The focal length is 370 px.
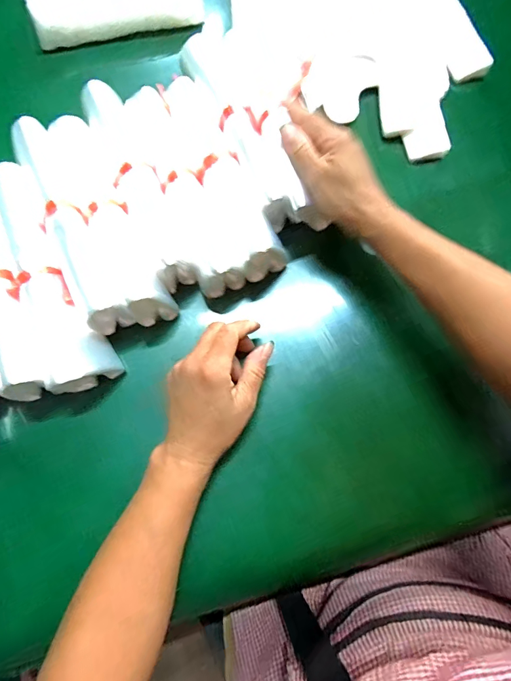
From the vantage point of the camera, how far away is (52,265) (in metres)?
0.315

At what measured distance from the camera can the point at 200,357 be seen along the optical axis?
29.7cm

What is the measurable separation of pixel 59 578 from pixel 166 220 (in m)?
0.324

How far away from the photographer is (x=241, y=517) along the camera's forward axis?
321 millimetres

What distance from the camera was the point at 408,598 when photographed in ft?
1.185

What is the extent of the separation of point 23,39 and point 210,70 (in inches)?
9.63

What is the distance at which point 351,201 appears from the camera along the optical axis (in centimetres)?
31.0

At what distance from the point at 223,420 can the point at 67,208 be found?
229mm

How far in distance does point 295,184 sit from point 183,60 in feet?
0.627

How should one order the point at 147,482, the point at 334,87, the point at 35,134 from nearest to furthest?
the point at 147,482, the point at 35,134, the point at 334,87

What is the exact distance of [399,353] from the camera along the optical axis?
0.384 meters

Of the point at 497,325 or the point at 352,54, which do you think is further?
the point at 352,54

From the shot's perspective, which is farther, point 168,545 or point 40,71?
point 40,71

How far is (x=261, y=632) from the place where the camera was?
0.406 meters

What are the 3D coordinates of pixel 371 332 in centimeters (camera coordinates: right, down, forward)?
(11.4, -0.8, 36.7)

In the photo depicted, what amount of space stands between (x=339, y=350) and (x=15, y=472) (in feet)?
1.024

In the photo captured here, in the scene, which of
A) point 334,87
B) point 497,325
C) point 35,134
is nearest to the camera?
point 497,325

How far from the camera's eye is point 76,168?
339mm

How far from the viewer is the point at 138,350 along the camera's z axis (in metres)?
0.361

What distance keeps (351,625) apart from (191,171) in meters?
0.454

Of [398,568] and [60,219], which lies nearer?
[60,219]

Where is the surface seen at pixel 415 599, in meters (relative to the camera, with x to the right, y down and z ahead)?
(0.153, 0.248, 0.357)

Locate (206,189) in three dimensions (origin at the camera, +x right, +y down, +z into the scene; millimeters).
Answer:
(-46, -141, 346)
